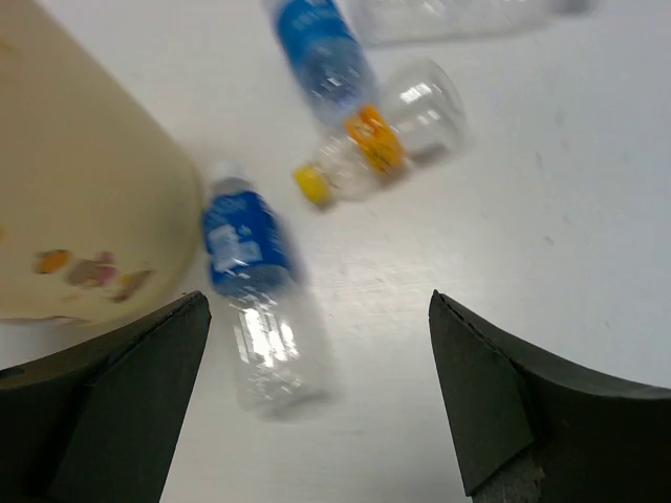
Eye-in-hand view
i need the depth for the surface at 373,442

310 mm.

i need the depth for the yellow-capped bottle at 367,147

319 mm.

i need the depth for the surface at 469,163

352 mm.

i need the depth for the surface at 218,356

354 mm.

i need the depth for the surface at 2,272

226 mm.

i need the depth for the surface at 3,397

60 mm.

